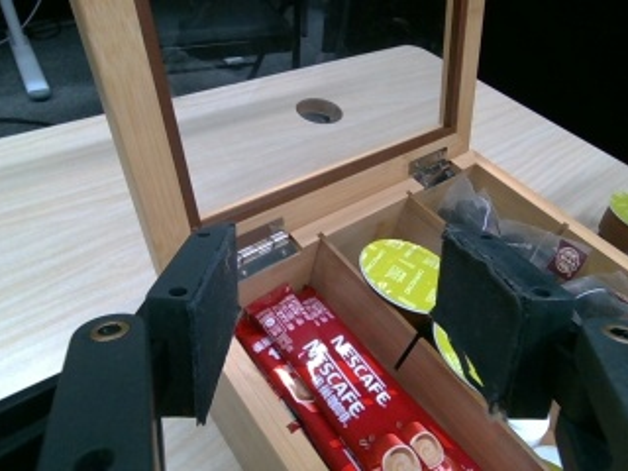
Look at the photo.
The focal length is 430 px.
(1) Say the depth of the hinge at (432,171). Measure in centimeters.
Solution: 27.6cm
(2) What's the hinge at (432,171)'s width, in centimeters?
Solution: 2.0cm
